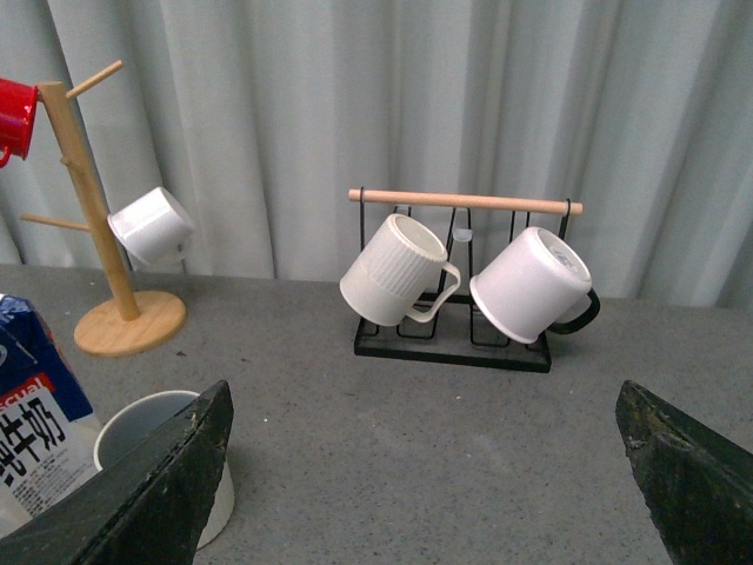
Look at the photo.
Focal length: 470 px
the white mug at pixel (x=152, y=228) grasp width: 78 millimetres
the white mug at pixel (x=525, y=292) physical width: 108 millimetres
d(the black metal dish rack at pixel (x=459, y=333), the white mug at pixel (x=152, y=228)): 377 millimetres
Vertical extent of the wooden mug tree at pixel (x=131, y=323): 284 millimetres
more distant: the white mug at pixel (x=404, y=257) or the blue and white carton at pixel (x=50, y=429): the white mug
